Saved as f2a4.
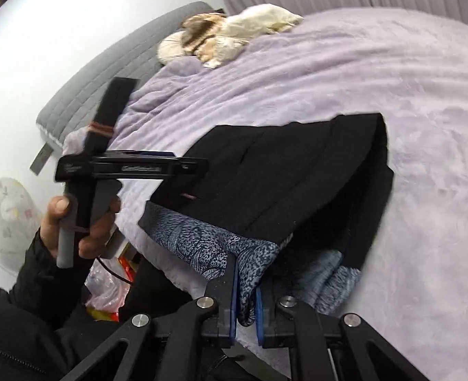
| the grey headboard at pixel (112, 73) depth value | 105.0 centimetres |
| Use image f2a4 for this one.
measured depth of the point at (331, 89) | 33.3 centimetres |
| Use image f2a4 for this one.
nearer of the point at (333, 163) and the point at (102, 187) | The point at (333, 163) |
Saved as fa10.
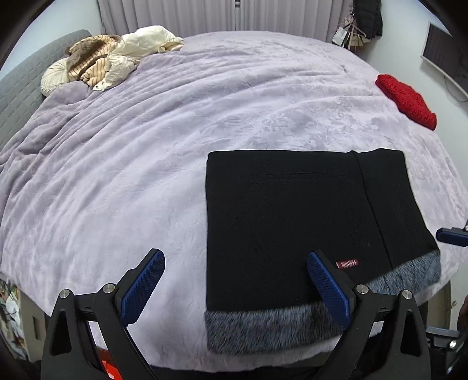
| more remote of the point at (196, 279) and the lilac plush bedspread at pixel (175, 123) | The lilac plush bedspread at pixel (175, 123) |
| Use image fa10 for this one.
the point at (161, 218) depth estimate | 20.9 centimetres |
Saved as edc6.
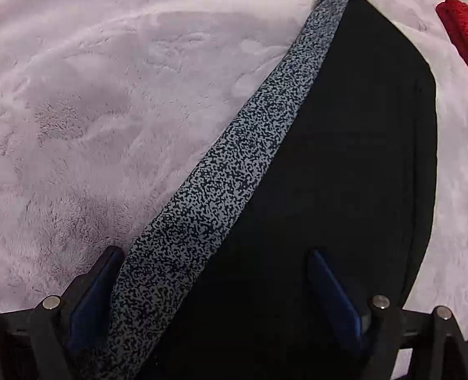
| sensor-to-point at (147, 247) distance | 10.0 centimetres |
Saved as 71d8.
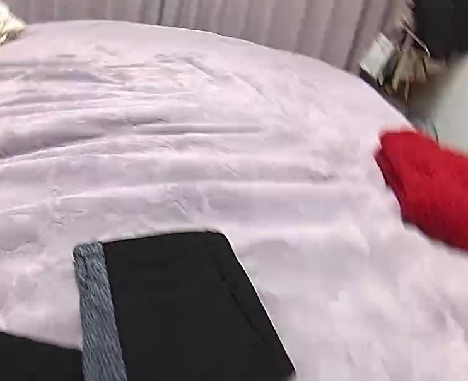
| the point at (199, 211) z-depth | 40.3 centimetres |
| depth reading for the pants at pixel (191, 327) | 26.8 centimetres |
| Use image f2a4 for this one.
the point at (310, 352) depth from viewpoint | 4.6 centimetres |
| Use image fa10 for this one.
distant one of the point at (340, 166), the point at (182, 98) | The point at (182, 98) |
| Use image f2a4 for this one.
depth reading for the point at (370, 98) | 26.9 centimetres |
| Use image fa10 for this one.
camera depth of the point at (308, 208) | 15.9 centimetres |
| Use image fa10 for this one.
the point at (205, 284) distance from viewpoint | 16.6 centimetres |
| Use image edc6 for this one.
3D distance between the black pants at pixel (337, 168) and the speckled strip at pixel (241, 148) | 5.7 centimetres |
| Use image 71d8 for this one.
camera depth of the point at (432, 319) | 35.4 centimetres |
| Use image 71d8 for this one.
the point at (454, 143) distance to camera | 153.0 centimetres |
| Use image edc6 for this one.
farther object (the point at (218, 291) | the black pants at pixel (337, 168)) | The black pants at pixel (337, 168) |
